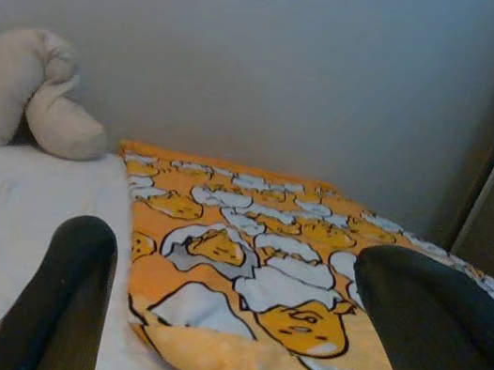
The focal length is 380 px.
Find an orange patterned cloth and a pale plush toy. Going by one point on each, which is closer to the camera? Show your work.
Orange patterned cloth: pixel (244, 300), depth ≈ 53.3 cm
Pale plush toy: pixel (23, 74), depth ≈ 95.0 cm
Comparison: 53.3 < 95.0
Closer to the camera: orange patterned cloth
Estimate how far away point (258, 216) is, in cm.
89.8
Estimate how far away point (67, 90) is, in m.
1.01
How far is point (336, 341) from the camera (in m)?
0.49
